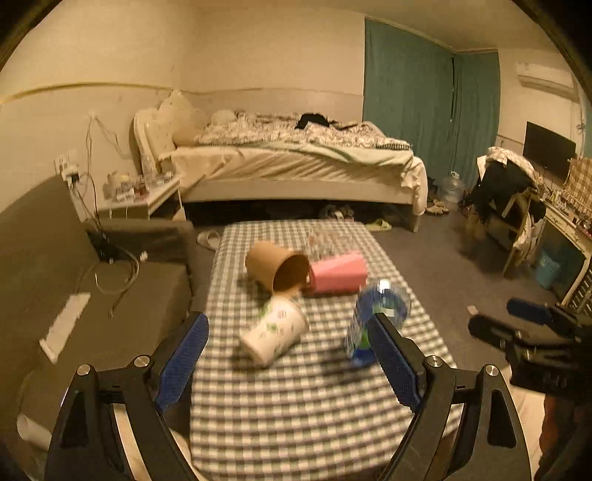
> Considering the gripper fingers open to 17 cm, is the brown paper cup at (262,264) narrow enough to fit between them?
yes
> From what you can see, is the pink carton at (342,273) too wide to fit between fingers opened to 5 cm?
yes
